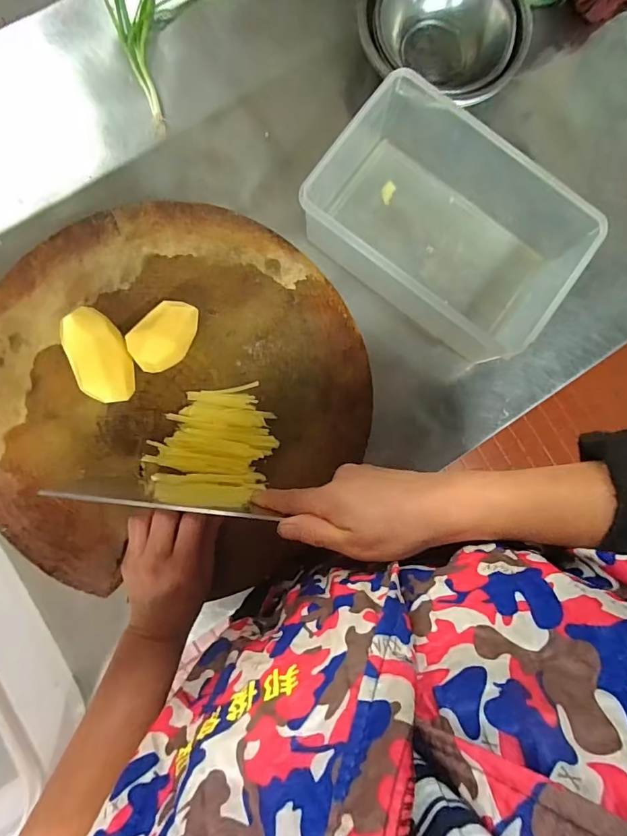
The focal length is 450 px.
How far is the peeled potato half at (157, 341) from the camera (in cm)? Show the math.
Endpoints: (136, 364), (196, 307)
Physical size ≈ 8.0 cm
Size in pixels = √((196 - 136)² + (364 - 307)²) = 83 px
Distance = focal length · physical size / size in pixels = 450 · 8.0 / 83 = 43.4 cm
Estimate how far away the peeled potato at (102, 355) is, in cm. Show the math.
Endpoints: (80, 306), (119, 402)
Physical size ≈ 10.0 cm
Size in pixels = √((119 - 80)² + (402 - 306)²) = 104 px
Distance = focal length · physical size / size in pixels = 450 · 10.0 / 104 = 43.3 cm
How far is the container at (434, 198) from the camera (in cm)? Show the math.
Endpoints: (338, 138), (560, 305)
Physical size ≈ 33.4 cm
Size in pixels = √((560 - 338)² + (305 - 138)²) = 278 px
Distance = focal length · physical size / size in pixels = 450 · 33.4 / 278 = 54.1 cm
